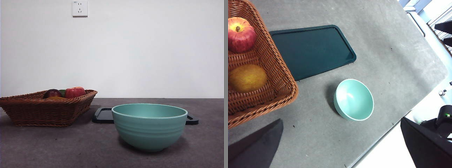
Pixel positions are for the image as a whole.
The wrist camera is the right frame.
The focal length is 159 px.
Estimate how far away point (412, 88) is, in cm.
66.0
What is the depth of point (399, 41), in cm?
78.3
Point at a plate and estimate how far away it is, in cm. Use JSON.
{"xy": [310, 49], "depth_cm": 49.4}
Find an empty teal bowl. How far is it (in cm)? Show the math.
Position in the image: (354, 99)
Opposite edges: (333, 97), (373, 102)
Apparent size = √((373 - 333)² + (102 - 97)²) = 40 px
True size ≈ 11.7 cm
Distance = focal length · true size / apparent size = 159 · 11.7 / 40 = 46.5 cm
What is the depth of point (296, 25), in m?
0.511
